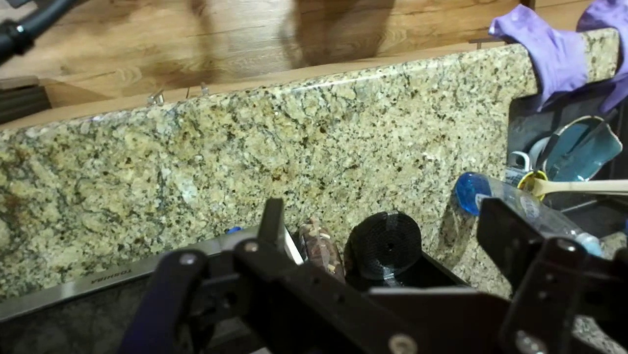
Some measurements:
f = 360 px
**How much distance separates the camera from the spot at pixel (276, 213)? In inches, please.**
It's 5.6 inches away.

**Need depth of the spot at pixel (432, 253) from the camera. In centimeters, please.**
About 67.0 centimeters from the camera.

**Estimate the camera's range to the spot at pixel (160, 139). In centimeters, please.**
The camera is 46.5 centimeters from the spot at pixel (160, 139).

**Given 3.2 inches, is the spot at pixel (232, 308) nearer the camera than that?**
No

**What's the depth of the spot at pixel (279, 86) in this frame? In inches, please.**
Roughly 19.5 inches.

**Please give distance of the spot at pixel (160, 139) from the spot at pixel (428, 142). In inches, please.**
The distance is about 16.2 inches.

